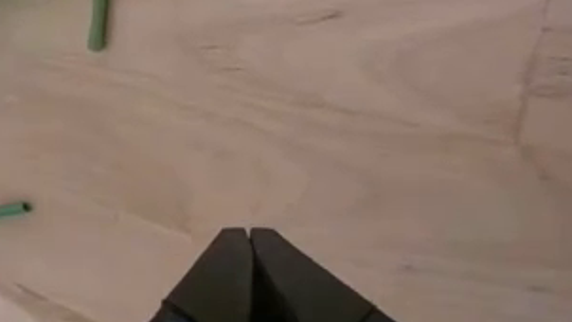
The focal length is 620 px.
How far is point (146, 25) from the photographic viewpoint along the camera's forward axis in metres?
0.180

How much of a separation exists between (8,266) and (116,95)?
0.317 feet

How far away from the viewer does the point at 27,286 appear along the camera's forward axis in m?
0.231

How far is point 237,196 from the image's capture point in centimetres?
17.6

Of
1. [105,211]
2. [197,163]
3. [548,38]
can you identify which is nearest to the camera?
[548,38]

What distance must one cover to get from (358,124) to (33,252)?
5.61 inches

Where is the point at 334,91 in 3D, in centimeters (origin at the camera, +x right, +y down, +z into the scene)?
(1.1, -1.8, 15.7)

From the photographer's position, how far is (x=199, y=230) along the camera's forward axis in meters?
0.185

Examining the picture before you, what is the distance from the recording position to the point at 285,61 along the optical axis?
16.1 centimetres

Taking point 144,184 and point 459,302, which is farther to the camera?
point 144,184

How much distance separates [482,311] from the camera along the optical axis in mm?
151

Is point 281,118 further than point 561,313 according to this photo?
Yes

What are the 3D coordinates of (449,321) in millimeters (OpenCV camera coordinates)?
(38, 38, 155)

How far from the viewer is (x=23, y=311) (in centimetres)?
23.5

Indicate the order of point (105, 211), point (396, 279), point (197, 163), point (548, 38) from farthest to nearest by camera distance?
point (105, 211) → point (197, 163) → point (396, 279) → point (548, 38)

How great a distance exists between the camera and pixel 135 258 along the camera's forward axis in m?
0.200

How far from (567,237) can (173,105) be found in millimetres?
107

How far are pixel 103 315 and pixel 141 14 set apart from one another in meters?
0.108

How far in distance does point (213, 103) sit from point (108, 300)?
8.6 cm

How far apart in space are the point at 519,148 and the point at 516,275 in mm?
29

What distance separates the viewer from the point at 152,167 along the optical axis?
190 mm

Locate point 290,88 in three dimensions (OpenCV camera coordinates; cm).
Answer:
(0.1, -1.9, 16.2)

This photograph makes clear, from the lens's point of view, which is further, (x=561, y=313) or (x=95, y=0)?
(x=95, y=0)
